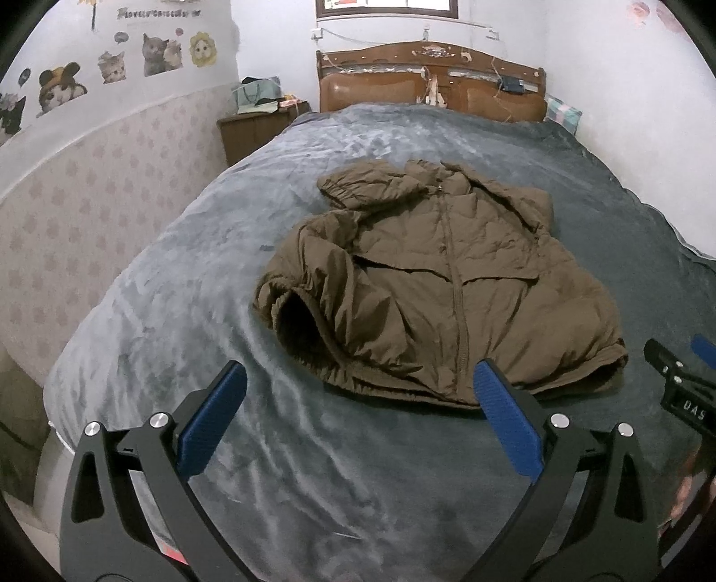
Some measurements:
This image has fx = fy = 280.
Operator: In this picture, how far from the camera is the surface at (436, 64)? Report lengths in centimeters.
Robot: 157.1 cm
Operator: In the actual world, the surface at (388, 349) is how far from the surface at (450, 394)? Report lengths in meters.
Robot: 0.082 m
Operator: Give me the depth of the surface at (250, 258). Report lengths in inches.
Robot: 19.5 in
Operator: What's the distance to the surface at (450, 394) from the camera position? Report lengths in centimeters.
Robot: 26.2 cm
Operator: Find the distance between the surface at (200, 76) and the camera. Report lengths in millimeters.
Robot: 1331 mm
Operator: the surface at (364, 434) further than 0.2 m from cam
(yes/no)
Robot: Yes
